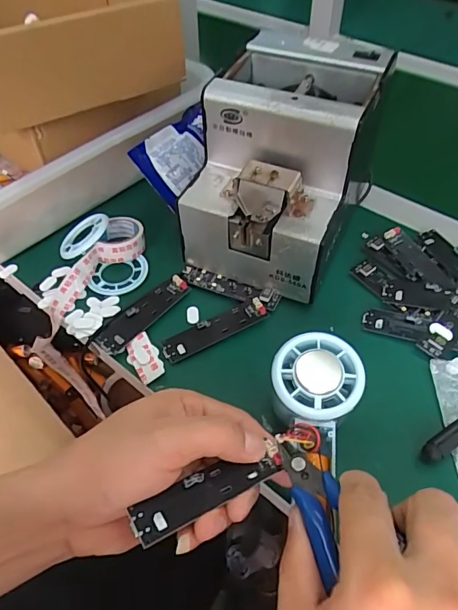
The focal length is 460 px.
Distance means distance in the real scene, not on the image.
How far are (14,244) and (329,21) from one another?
608 millimetres

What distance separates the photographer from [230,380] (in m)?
0.346

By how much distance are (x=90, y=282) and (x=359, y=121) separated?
26.1 centimetres

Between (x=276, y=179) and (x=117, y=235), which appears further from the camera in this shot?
(x=117, y=235)

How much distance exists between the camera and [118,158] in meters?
0.451

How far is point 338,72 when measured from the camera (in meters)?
0.377

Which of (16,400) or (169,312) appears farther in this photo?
(16,400)

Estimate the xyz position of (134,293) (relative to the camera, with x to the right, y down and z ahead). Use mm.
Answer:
(-86, -11, 412)

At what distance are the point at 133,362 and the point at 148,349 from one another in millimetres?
15

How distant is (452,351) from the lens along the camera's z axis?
361 mm

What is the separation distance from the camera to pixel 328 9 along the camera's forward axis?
27.61 inches

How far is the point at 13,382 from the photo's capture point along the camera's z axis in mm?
716

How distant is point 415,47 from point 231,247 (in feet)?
2.203

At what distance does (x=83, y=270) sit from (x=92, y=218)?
0.069m

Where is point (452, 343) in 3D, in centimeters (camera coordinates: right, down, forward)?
(17.8, 3.1, 36.3)

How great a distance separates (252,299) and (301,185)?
0.104m

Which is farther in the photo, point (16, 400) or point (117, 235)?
point (16, 400)

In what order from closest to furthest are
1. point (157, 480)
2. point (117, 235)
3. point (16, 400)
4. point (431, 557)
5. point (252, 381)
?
point (431, 557) < point (157, 480) < point (252, 381) < point (117, 235) < point (16, 400)

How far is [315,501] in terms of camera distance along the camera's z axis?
0.250 m

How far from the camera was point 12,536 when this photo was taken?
0.240 meters

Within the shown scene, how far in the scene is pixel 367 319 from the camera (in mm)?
388

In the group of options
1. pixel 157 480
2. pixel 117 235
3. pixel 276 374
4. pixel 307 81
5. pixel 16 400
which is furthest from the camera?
pixel 16 400

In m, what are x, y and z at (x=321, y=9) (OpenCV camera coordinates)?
(0.141, -0.452, 0.695)
